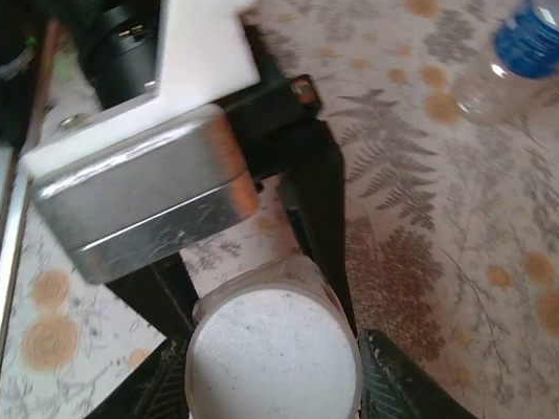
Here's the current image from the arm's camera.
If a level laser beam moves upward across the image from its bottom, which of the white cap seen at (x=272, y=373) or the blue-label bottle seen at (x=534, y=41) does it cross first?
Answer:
The white cap.
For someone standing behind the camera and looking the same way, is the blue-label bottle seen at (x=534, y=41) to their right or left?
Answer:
Right.
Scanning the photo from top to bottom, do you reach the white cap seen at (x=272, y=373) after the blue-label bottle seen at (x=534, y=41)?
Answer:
Yes.
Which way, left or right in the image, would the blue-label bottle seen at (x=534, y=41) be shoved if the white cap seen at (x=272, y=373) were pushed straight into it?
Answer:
Right.
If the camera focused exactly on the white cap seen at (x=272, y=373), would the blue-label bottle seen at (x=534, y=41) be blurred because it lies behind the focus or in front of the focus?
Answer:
Behind the focus.
